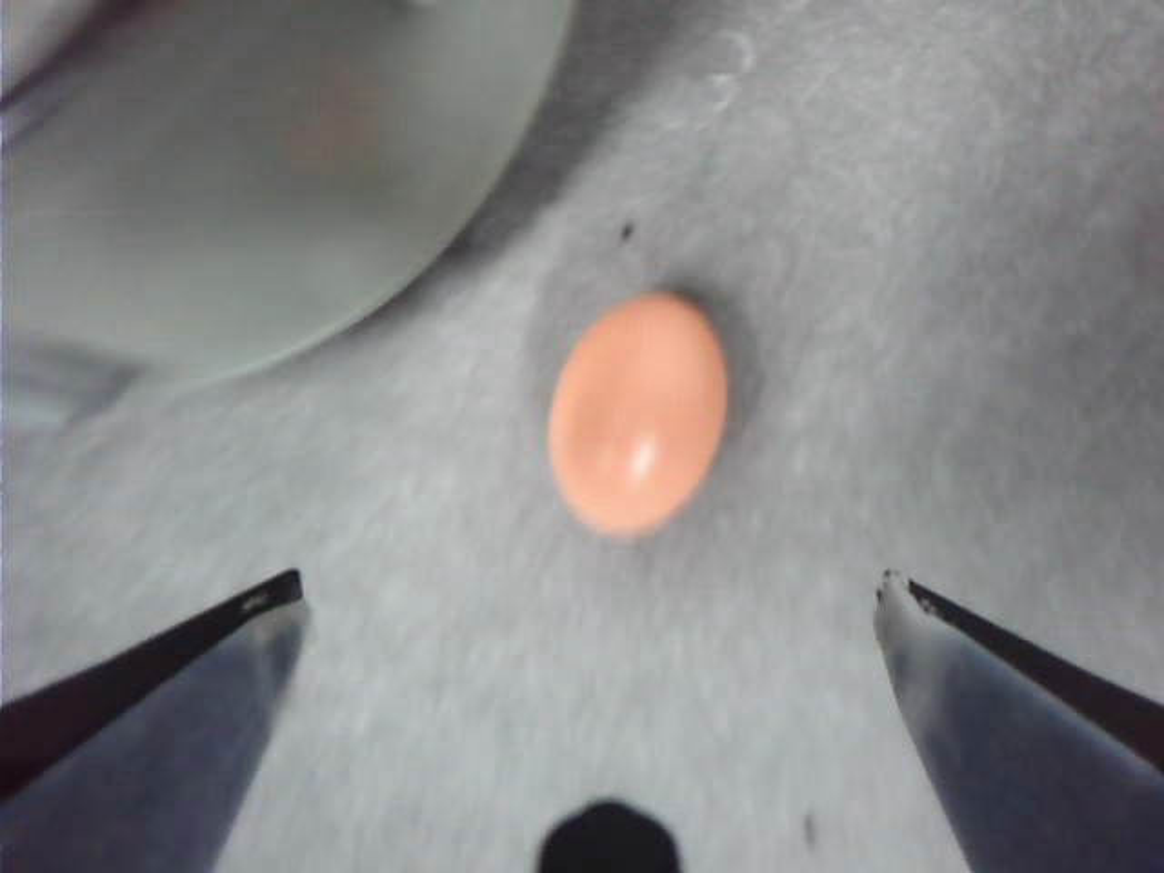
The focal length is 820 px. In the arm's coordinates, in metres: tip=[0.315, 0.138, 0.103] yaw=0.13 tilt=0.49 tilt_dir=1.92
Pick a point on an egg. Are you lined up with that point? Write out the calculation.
Egg: at (641, 395)
Going straight down, the gripper lands at: (631, 562)
Gap right in the image ≈ 0.004 m
Gap up in the image ≈ 0.042 m
Image right, in the arm's axes = (cos(yaw), sin(yaw)) = (cos(0.13), sin(0.13)) = (0.992, 0.130)
Image up, in the arm's axes = (-sin(yaw), cos(yaw)) = (-0.130, 0.992)
Move = gap right × image right + gap up × image up = 0.004 × (0.992, 0.130) + 0.042 × (-0.130, 0.992) = (-0.001, 0.042) m
Goal = tip + move = (0.315, 0.138) + (-0.001, 0.042) = (0.314, 0.180) m
Length of the move = √((-0.001)² + 0.042²) = 0.042 m
Lined up (within 0.02 m)? 0.042 ≥ 0.02, so no
